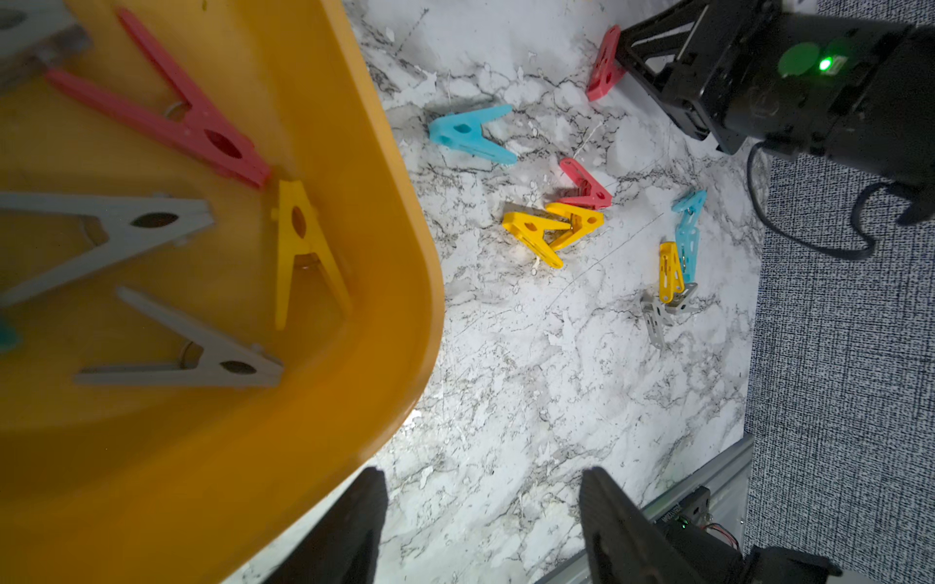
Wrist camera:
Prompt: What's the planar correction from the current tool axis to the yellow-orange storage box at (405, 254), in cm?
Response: It's 2.4 centimetres to the left and 5.0 centimetres up in the gripper's frame.

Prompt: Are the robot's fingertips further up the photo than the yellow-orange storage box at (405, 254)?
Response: No.

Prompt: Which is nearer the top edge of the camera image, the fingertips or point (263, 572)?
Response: The fingertips are closer to the top edge than point (263, 572).

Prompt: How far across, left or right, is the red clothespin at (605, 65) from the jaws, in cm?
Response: Looks like 9.2 centimetres to the right.

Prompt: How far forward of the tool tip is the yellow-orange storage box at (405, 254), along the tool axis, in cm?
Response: 4.3 centimetres along the approach axis.

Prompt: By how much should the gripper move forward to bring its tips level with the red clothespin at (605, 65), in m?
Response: Approximately 0.215 metres.

